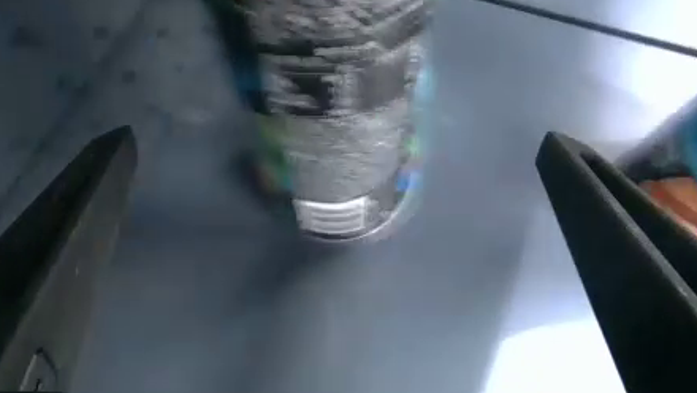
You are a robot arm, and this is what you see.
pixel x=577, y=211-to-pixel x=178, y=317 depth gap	8.3 centimetres
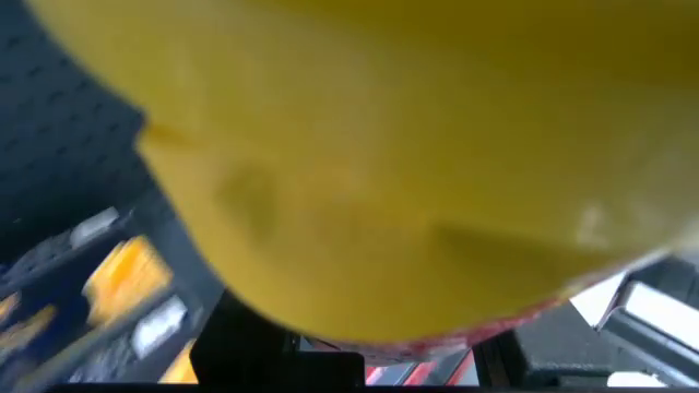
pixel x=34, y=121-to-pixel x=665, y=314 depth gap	15.2 centimetres
